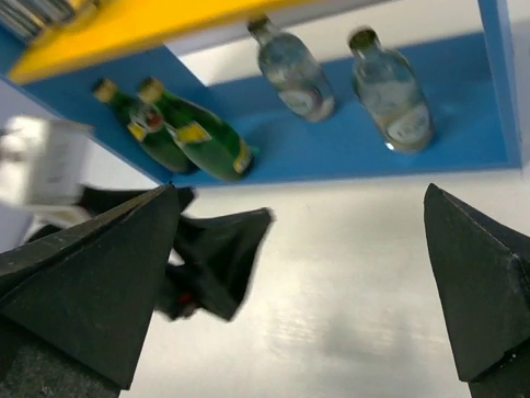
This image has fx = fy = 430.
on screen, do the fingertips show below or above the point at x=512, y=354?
Above
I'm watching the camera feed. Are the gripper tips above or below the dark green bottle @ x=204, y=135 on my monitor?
Below
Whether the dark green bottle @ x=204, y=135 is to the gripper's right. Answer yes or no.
No
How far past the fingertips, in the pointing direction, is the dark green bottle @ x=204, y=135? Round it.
0.26 metres
